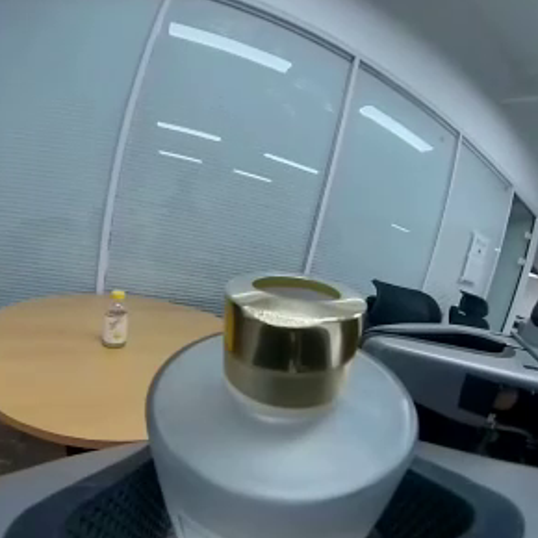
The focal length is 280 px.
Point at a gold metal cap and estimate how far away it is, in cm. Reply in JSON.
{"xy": [292, 331], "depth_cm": 4.5}
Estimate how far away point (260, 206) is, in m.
1.431
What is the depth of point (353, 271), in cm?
178.3
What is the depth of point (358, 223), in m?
1.689
